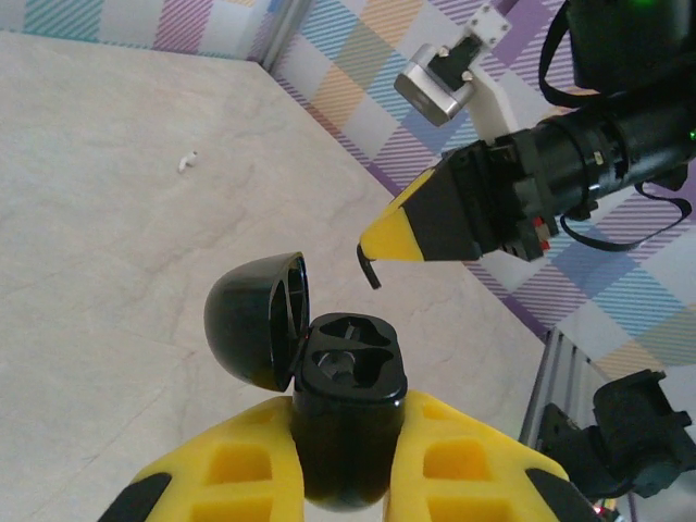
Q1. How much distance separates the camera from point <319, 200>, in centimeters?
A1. The camera is 58.7 centimetres from point <319, 200>.

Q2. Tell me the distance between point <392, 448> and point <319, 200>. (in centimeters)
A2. My estimate is 52.8 centimetres.

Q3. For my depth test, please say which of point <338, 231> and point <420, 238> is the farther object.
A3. Point <338, 231>.

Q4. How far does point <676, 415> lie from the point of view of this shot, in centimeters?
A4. I'd estimate 36.5 centimetres.

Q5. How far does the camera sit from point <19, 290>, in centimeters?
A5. That's 29.0 centimetres.

